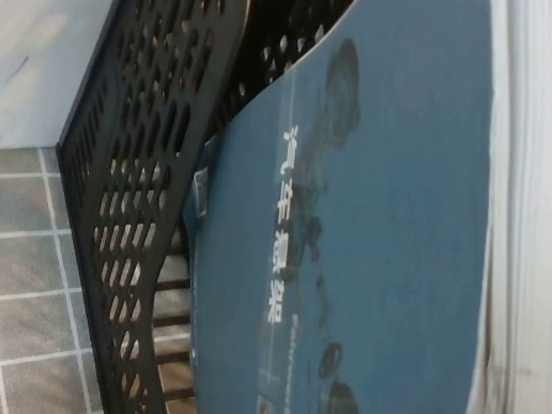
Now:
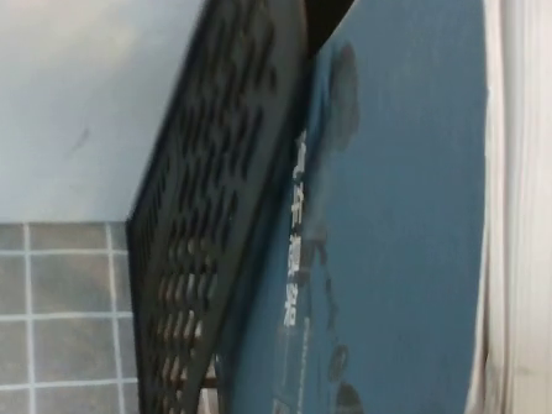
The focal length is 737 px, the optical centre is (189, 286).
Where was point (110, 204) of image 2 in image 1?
[42, 130]
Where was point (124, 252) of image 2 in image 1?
[57, 175]
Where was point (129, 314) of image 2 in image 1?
[68, 231]
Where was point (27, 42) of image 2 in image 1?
out of view
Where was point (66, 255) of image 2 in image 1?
[4, 179]
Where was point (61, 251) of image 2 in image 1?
out of view
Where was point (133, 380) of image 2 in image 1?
[78, 289]
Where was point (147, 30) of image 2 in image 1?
out of view
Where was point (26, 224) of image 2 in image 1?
out of view
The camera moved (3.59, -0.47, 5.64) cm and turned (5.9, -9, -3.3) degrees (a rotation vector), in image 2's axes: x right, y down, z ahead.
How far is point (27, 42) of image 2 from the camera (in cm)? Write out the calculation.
Same point in image 1: out of view, so can't triangulate
Depth ≈ 32.2 cm
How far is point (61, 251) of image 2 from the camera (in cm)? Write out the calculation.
Same point in image 1: out of view, so can't triangulate
Depth ≈ 46.3 cm
